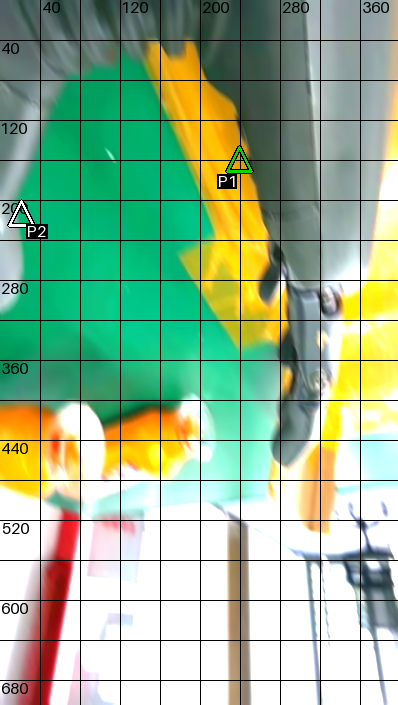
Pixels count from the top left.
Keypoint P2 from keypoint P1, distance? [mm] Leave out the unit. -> 124
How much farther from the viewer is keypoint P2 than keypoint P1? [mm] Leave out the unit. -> 26
